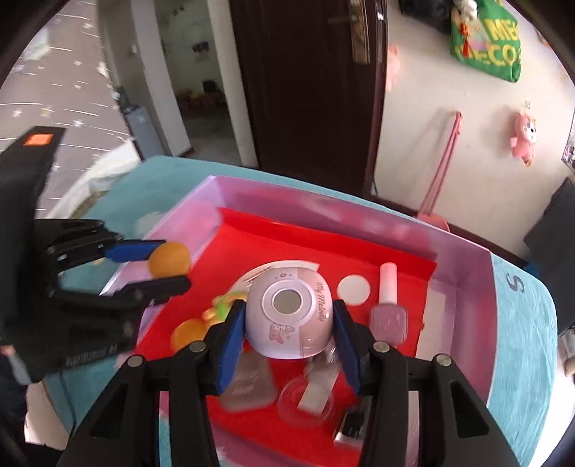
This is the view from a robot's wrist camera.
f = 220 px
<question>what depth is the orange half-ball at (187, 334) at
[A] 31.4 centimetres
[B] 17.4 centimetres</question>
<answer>[B]</answer>
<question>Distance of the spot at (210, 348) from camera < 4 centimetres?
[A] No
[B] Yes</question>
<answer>[A]</answer>
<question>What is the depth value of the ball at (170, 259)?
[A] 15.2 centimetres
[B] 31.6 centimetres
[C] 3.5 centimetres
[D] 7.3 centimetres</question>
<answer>[A]</answer>
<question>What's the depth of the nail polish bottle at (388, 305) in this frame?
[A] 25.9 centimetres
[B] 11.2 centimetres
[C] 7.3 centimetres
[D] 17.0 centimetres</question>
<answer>[D]</answer>
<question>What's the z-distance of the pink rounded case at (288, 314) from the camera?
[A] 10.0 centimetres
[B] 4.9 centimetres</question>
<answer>[A]</answer>
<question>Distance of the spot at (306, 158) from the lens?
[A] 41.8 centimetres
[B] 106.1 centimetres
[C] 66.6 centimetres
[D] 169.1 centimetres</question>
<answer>[B]</answer>
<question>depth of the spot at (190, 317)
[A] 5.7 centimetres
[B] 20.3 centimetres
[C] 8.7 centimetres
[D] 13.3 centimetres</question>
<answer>[B]</answer>
